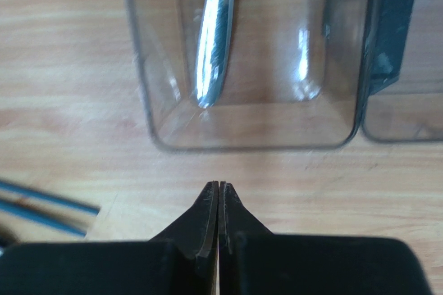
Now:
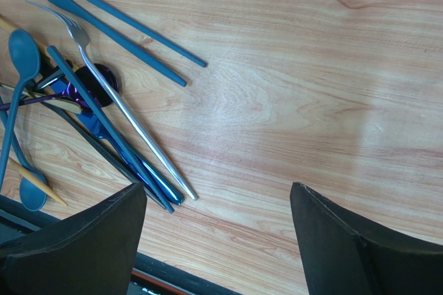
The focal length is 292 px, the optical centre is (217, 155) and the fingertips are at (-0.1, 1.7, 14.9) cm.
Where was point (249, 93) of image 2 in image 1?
[153, 227]
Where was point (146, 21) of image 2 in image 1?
[14, 179]
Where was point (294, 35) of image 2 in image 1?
[178, 171]
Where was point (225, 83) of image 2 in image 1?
[126, 222]
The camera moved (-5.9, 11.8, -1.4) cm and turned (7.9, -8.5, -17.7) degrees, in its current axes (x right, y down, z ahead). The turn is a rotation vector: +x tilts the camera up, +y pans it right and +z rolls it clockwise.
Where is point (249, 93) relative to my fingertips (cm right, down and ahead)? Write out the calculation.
Same point in image 1: (153, 227)
Lens distortion: small
Corrected for the turn = (153, 227) rotated by (-7.9, 8.5, 17.7) degrees = (170, 251)
Disparity in y = 251 - 93 = 158 px
Pixels from centre = 251 - 155 = 96 px
Depth = (focal length * move down - pixels from centre * move ahead) / disparity = (292 * 11.8 - 96 * (-1.4)) / 158 = (3445.6 - (-134.4)) / 158 = 3580 / 158 = 22.7 cm
Right of the camera = (x - centre x) * depth / focal length = (249 - 217) * 22.7 / 292 = 2.5 cm
Down from the camera = (y - centre y) * depth / focal length = (93 - 155) * 22.7 / 292 = -4.8 cm
From the fingertips = (right, down, depth) - fingertips = (2.5, -4.8, 22.7) - (-0.1, 1.7, 14.9) = (2.6, -6.5, 7.8) cm
Between the fingers? no
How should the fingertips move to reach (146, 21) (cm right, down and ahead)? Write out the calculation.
Same point in image 1: (14, 179)
Lens distortion: small
Corrected for the turn = (14, 179) rotated by (-7.9, 8.5, 17.7) degrees = (67, 164)
Disparity in y = 164 - 21 = 143 px
Pixels from centre = 164 - 155 = 9 px
Depth = (focal length * move down - pixels from centre * move ahead) / disparity = (292 * 11.8 - 9 * (-1.4)) / 143 = (3445.6 - (-12.6)) / 143 = 3458.2 / 143 = 24.2 cm
Right of the camera = (x - centre x) * depth / focal length = (146 - 217) * 24.2 / 292 = -5.9 cm
Down from the camera = (y - centre y) * depth / focal length = (21 - 155) * 24.2 / 292 = -11.1 cm
From the fingertips = (right, down, depth) - fingertips = (-5.9, -11.1, 24.2) - (-0.1, 1.7, 14.9) = (-5.8, -12.8, 9.3) cm
Between the fingers? no
